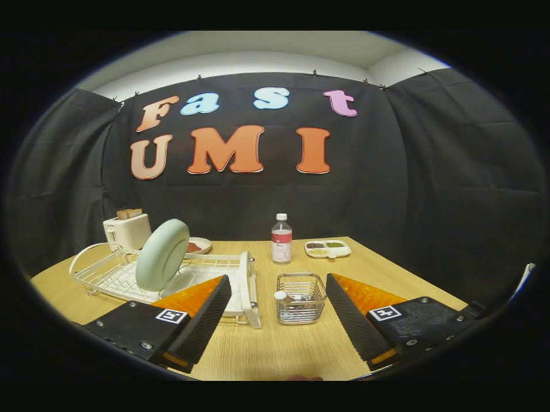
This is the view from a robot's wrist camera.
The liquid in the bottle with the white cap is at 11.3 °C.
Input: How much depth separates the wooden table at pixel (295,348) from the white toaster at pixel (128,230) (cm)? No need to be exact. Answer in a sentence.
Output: My estimate is 31 centimeters.
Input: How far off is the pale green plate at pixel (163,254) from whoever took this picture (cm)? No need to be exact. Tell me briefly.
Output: About 27 centimeters.
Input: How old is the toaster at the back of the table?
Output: I can't tell the toaster's age from a photo.
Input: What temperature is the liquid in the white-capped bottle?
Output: 11.3 °C
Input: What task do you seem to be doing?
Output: Tidying dishes at a drying rack.
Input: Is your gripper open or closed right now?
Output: It's open.
